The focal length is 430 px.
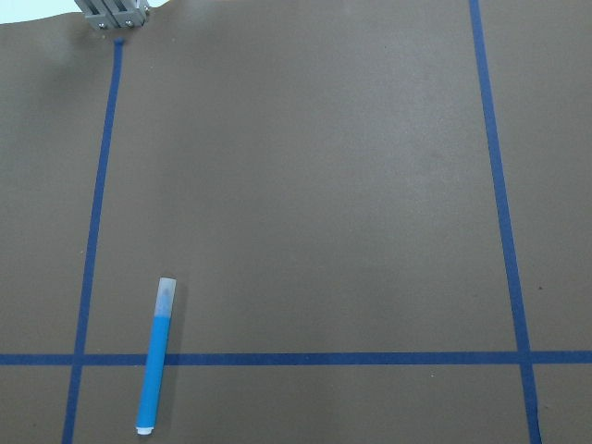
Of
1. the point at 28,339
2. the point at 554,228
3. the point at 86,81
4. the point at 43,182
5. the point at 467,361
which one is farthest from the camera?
the point at 86,81

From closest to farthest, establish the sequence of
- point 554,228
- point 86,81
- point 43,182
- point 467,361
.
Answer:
point 467,361 < point 554,228 < point 43,182 < point 86,81

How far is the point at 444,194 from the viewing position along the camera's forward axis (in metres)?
0.403

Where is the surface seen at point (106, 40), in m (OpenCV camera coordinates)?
(-0.224, -0.213, 0.504)

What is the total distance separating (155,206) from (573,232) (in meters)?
0.394

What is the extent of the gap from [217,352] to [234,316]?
0.113ft

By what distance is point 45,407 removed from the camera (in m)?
0.387

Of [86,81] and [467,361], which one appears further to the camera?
[86,81]

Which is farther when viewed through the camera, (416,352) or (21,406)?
(21,406)

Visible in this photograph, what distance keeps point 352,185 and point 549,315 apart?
20.4 cm

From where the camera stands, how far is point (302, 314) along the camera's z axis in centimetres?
38.5

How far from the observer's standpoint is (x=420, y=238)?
39.3cm

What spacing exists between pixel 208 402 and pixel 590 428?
0.310 m

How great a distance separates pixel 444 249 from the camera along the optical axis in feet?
1.272

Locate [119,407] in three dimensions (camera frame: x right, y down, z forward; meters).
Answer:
(-0.157, 0.167, 0.379)

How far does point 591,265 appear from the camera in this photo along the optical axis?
368 mm

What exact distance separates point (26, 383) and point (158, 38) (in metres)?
0.388

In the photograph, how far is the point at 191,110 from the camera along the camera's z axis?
1.520 feet

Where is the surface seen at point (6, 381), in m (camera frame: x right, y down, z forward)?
(-0.272, 0.151, 0.398)

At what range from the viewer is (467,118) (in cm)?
42.2

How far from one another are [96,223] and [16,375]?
15.9 centimetres

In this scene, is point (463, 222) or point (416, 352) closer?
point (416, 352)

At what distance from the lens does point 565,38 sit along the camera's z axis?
1.427 ft
